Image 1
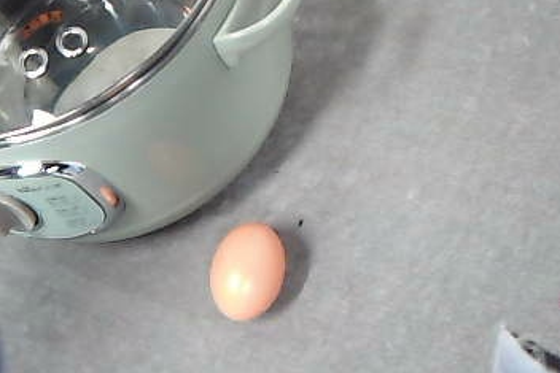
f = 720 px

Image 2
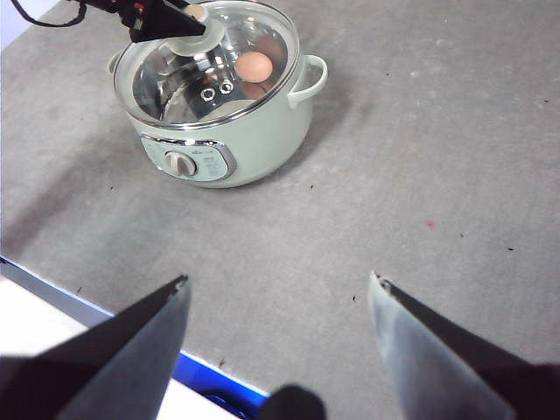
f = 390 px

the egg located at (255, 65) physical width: 4.1 cm.
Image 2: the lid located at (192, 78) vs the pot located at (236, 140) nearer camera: The pot.
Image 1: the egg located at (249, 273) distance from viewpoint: 39.8 cm.
